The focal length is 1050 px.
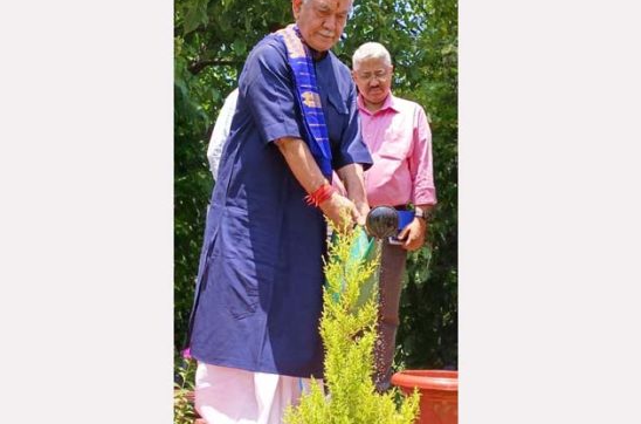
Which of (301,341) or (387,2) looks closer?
(301,341)

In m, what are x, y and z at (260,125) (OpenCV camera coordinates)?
(-0.21, -0.30, 3.70)

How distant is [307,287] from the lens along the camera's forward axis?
378cm

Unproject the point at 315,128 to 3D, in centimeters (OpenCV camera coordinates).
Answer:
(-2, -30, 375)

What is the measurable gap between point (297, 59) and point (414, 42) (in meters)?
0.92

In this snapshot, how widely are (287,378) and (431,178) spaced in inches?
44.2

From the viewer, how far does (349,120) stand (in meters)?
3.99

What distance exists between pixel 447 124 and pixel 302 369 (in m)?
1.30

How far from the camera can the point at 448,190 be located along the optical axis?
4.46 metres

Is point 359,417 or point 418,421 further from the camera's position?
point 418,421

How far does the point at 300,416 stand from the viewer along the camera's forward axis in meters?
3.42

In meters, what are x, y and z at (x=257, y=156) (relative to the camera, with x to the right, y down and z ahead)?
(-0.23, -0.20, 3.79)

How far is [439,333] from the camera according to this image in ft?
14.4

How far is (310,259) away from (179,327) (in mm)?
796

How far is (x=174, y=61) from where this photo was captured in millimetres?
4271

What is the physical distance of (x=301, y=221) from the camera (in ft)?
12.5

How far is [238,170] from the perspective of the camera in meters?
3.82

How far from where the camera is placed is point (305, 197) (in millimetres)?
3802

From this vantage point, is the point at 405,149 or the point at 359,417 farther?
the point at 405,149

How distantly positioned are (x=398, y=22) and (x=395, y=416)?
1859 millimetres

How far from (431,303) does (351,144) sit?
0.82 metres
